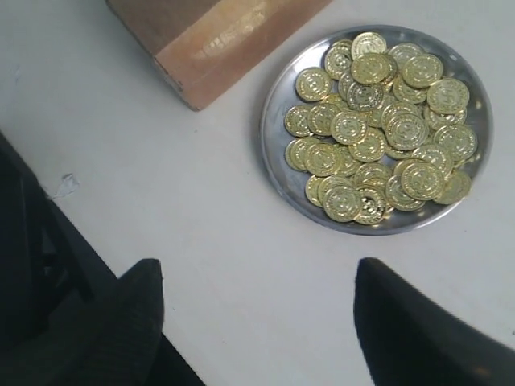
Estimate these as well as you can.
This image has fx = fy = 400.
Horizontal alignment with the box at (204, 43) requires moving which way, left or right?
left
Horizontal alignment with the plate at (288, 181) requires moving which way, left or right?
right
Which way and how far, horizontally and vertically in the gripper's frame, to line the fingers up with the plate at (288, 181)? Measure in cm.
3.4 to the right, then 6.3 down
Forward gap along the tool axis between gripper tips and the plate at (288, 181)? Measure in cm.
24.9
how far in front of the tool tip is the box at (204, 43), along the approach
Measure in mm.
268
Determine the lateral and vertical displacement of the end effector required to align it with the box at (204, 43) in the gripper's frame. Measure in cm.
4.2 to the left, then 6.0 up
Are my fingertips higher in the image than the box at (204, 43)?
no
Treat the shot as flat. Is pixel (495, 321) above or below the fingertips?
below
